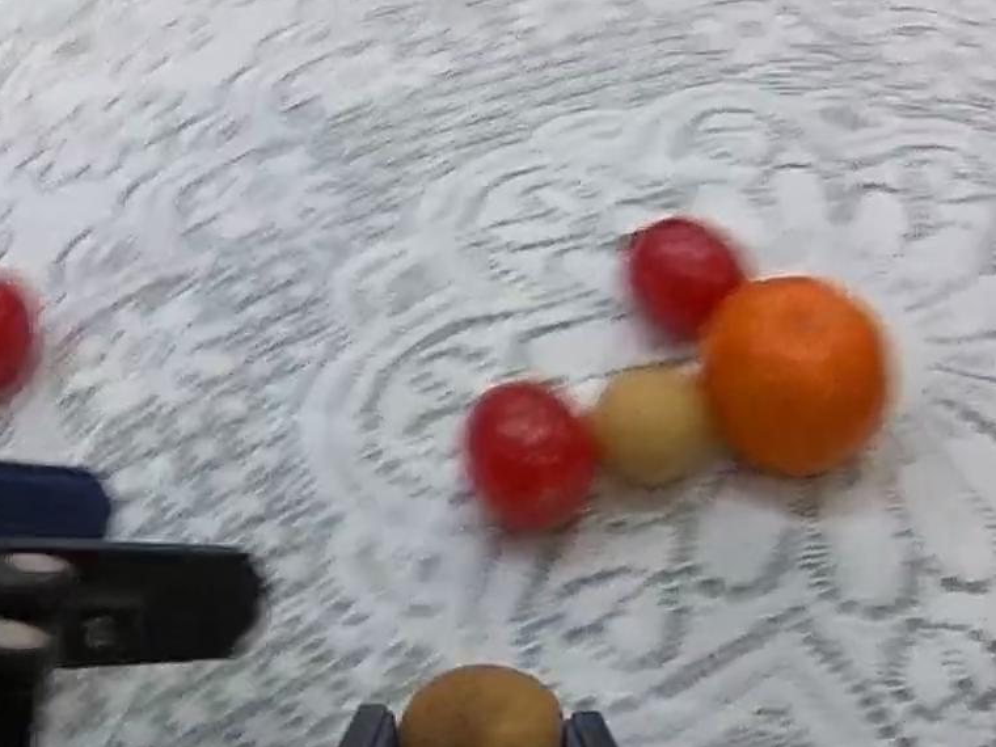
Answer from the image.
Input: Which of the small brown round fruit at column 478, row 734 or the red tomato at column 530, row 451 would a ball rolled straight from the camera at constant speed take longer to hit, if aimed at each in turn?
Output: the red tomato
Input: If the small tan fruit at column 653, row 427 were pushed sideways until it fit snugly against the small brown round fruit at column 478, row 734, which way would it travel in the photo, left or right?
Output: left
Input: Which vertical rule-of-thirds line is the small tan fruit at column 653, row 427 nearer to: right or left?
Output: right
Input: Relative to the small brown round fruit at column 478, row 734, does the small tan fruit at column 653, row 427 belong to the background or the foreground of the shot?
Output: the background
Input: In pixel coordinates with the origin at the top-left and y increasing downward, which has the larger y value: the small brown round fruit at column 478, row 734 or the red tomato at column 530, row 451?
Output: the small brown round fruit
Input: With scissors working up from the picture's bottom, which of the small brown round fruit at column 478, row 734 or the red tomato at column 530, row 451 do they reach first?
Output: the small brown round fruit
